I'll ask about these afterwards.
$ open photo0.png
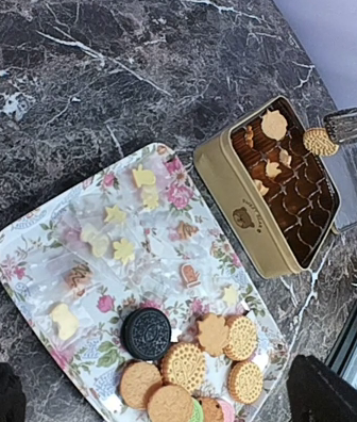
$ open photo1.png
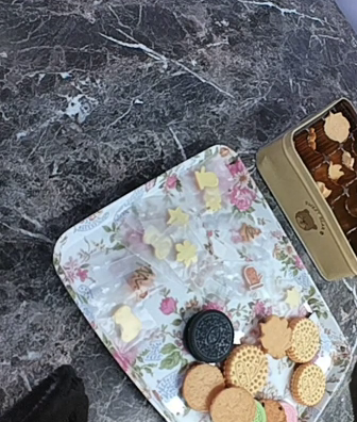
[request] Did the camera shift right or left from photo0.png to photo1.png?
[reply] left
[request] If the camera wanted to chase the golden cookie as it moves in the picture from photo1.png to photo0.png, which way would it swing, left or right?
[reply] left
